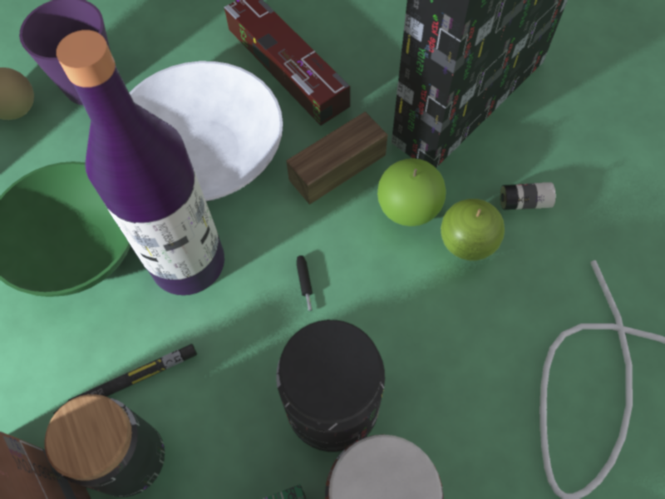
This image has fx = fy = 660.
**Question:** i need the depth for point x=475, y=419
Tell me briefly.
**Answer:** Looks like 595 mm.

**Question:** i need the depth for the jar seen at x=104, y=446
Tell me briefly.
**Answer:** Looks like 481 mm.

**Question:** i need the depth for the battery seen at x=527, y=195
Tell me briefly.
**Answer:** Looks like 669 mm.

**Question:** i need the depth for the plug seen at x=304, y=279
Tell me briefly.
**Answer:** Looks like 646 mm.

**Question:** i need the depth for point x=519, y=152
Tell me briefly.
**Answer:** Looks like 721 mm.

**Question:** i need the depth for point x=388, y=179
Tell me briefly.
**Answer:** Looks like 645 mm.

**Question:** Work out whether point x=541, y=32 or point x=281, y=387 is the more distant one. Tell me briefly.
**Answer:** It would be point x=541, y=32.

**Question:** How far into the scene is point x=396, y=284, counting from the camera? Tell me briefly.
**Answer:** It's roughly 654 mm from the lens.

